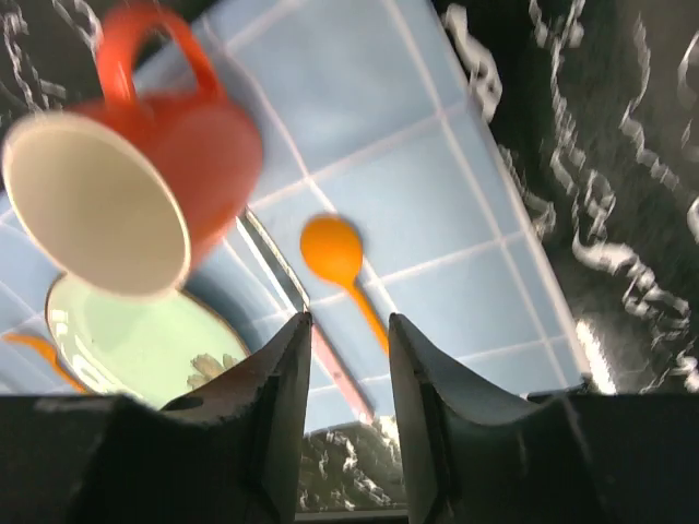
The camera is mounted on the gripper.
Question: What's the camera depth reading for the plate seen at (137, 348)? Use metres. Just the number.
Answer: 0.379

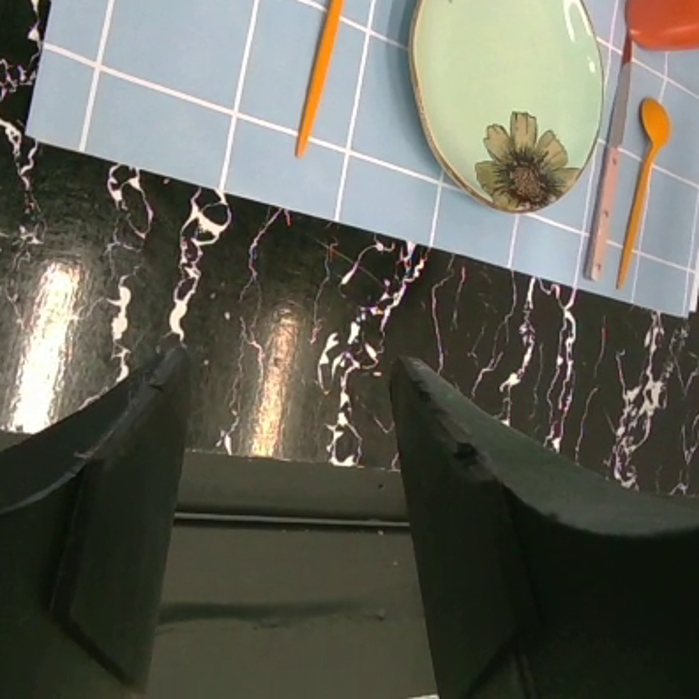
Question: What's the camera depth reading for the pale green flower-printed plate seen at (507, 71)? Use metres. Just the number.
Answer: 0.510

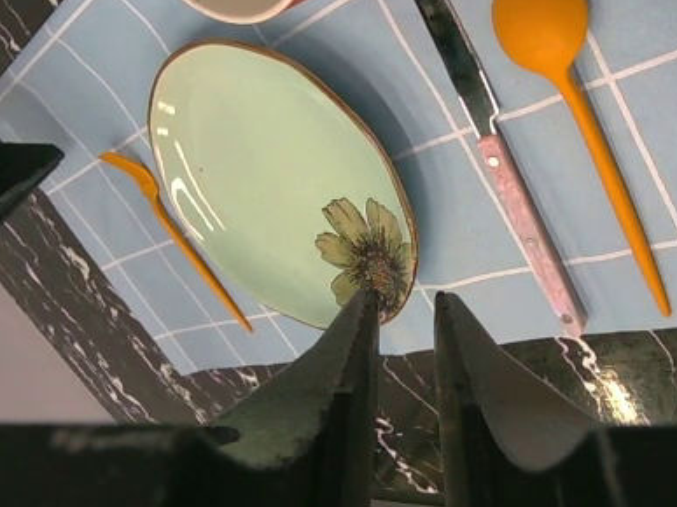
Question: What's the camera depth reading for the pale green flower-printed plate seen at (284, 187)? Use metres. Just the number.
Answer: 0.420

